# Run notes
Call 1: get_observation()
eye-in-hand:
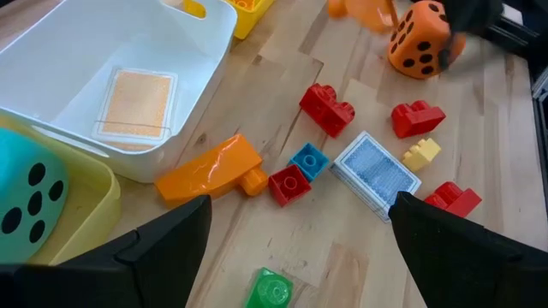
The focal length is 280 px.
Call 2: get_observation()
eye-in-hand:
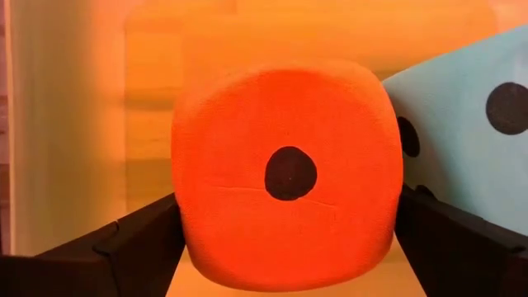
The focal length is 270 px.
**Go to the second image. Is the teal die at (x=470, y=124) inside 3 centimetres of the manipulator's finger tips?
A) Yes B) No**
B

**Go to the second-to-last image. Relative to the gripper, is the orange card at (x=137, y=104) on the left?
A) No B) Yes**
B

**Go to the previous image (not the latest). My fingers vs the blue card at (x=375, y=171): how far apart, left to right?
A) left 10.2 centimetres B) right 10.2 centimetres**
B

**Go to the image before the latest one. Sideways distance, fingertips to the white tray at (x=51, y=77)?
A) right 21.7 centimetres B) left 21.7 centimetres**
B

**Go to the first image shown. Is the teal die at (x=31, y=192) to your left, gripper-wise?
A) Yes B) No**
A

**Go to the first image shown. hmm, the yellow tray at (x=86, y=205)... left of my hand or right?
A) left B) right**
A

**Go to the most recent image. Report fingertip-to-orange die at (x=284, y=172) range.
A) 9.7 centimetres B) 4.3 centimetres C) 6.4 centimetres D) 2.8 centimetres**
D

